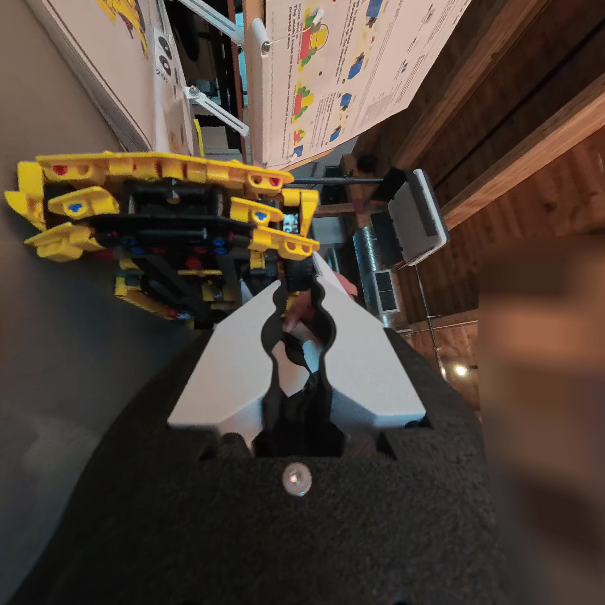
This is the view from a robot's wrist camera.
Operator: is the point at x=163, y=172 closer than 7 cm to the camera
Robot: No.
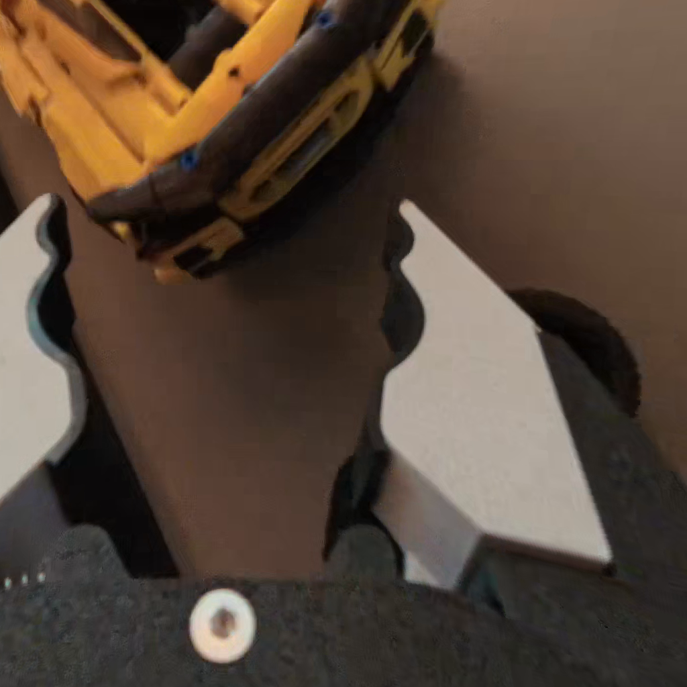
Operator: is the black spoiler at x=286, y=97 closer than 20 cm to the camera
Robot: Yes.
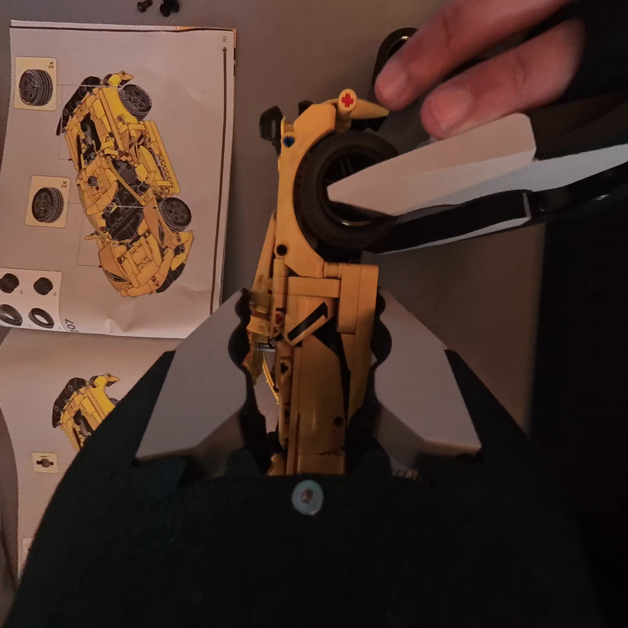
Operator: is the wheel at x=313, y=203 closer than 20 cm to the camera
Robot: Yes.
